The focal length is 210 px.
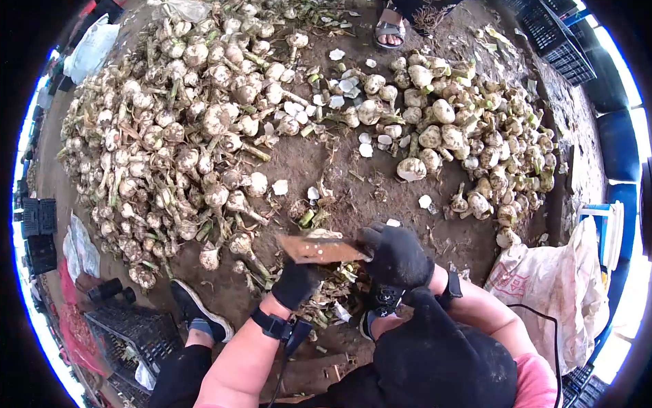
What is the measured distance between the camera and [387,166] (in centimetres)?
47.2

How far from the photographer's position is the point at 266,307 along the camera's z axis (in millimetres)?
295

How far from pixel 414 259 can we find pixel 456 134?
0.29 meters

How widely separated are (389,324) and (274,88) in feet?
1.92

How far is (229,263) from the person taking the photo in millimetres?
516

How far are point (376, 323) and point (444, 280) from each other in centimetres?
21.6

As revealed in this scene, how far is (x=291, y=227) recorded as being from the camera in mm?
490

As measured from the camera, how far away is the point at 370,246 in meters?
0.28

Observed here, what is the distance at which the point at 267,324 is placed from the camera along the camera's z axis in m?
0.28

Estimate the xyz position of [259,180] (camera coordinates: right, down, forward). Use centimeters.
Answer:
(-14.9, -5.2, 45.5)

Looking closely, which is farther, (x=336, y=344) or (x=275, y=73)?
(x=336, y=344)

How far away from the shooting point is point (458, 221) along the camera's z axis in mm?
480

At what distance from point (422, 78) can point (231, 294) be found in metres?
0.73

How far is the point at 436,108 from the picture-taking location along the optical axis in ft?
1.23

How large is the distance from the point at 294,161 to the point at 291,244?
0.958 feet

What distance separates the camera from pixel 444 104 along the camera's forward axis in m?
0.37

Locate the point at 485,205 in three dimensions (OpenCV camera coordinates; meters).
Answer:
(0.379, -0.001, 0.400)

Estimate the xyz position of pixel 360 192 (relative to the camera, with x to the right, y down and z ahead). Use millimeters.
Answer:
(78, -26, 478)

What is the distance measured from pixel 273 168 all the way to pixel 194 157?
0.19 m
